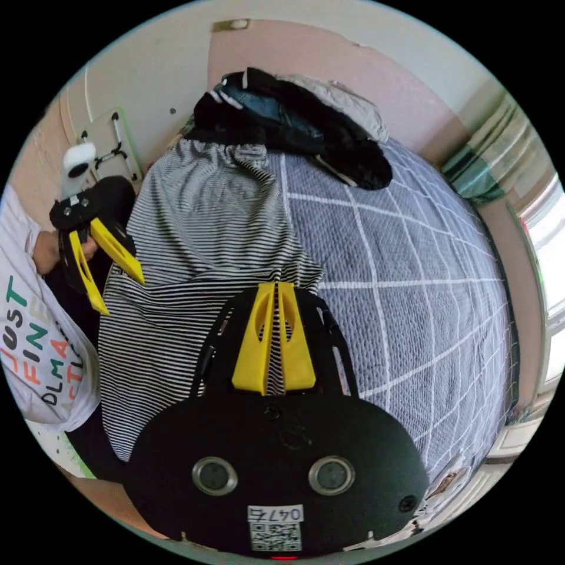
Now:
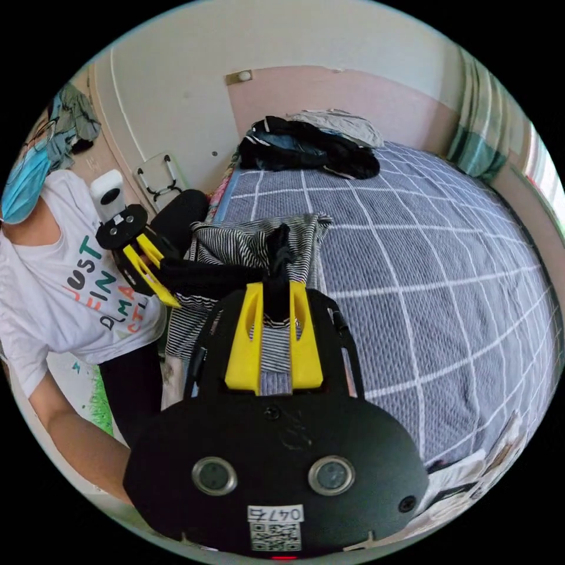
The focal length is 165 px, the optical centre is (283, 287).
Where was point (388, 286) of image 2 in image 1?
[378, 383]
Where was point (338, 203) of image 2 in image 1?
[334, 232]
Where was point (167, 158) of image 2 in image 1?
[115, 116]
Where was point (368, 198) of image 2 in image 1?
[373, 226]
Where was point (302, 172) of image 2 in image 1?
[282, 158]
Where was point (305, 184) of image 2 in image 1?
[287, 183]
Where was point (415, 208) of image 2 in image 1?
[421, 250]
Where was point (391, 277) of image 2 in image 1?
[384, 369]
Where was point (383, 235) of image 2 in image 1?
[387, 301]
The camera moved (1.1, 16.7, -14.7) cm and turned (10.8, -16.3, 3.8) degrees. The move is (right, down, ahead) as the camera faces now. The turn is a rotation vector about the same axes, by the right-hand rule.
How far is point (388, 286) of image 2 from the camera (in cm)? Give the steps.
In image 1: (378, 383)
Lens distortion: too large to triangulate
Estimated depth ≈ 27.1 cm
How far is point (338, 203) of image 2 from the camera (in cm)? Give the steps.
In image 1: (334, 232)
Lens distortion: too large to triangulate
Estimated depth ≈ 39.2 cm
